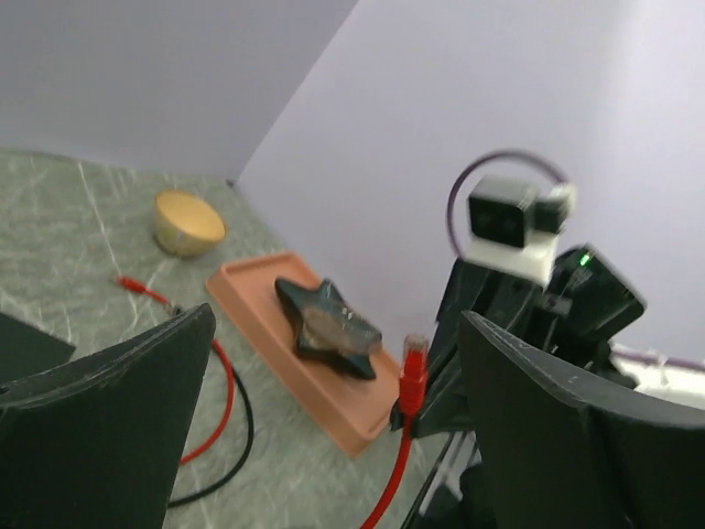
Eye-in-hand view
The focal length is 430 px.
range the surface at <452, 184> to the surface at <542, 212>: 20.7 inches
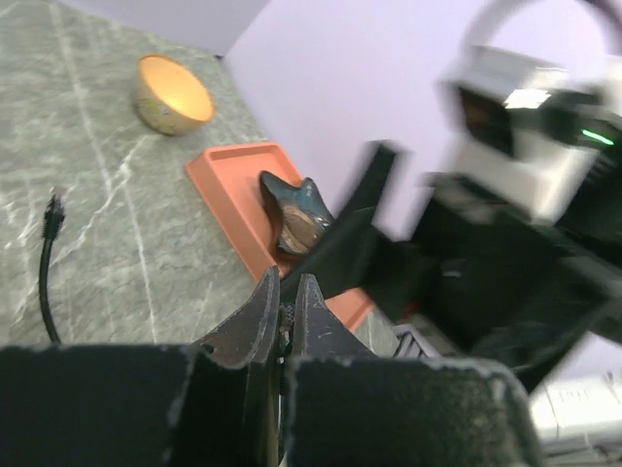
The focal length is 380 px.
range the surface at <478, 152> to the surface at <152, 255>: 13.6 inches
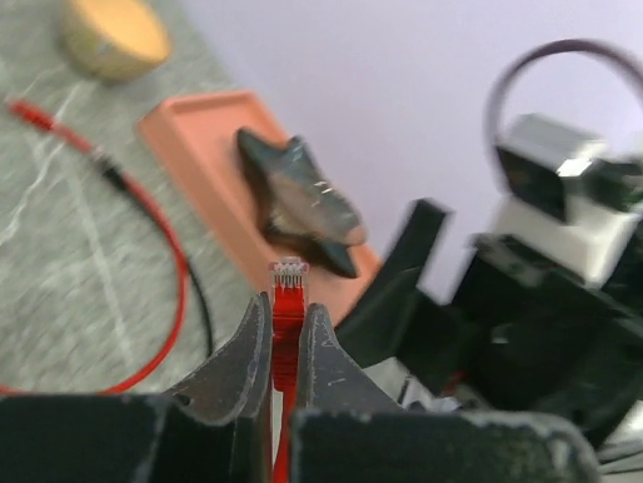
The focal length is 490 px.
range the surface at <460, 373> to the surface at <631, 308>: 3.8 inches
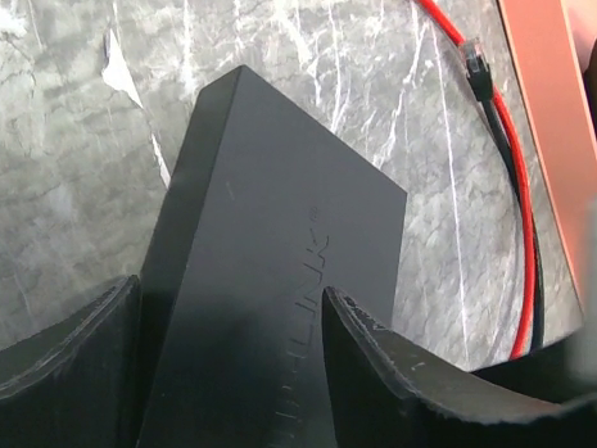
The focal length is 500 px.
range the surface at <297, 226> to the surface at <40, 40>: 3.9 inches
